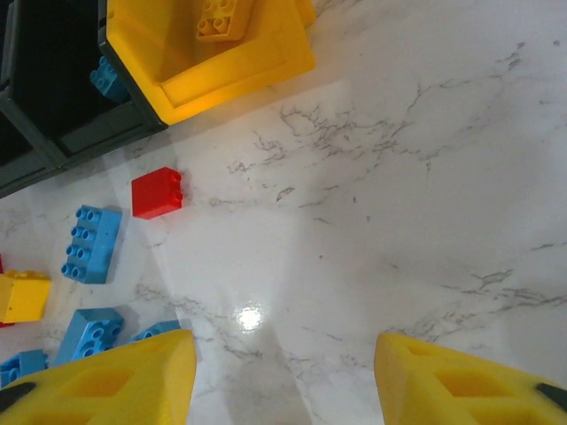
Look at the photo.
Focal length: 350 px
### To slide the blue brick at (108, 78) away from the centre of the photo, which side of it should you push on, right or left?
Right

### If the camera panned right, would the red brick at (158, 192)'s distance from the centre of the view grow?
Yes

### If the robot turned its wrist camera as little as possible so that the red brick at (158, 192) just slipped out of view, would it turn right or left?
Right

